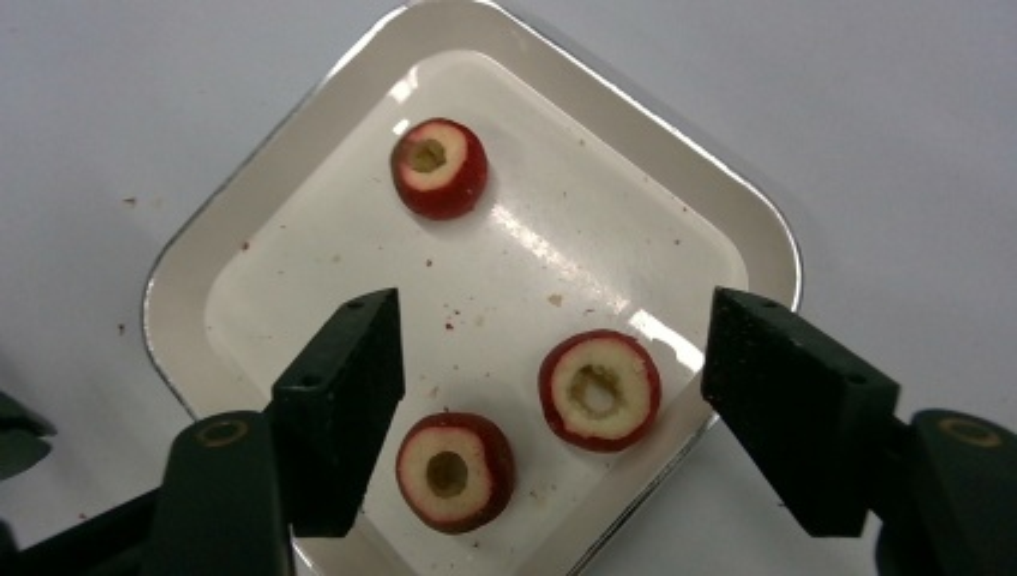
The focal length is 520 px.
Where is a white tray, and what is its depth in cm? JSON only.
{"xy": [615, 224], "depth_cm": 15.4}
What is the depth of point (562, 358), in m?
0.13
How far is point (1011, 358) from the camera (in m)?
0.13
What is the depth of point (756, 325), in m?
0.08
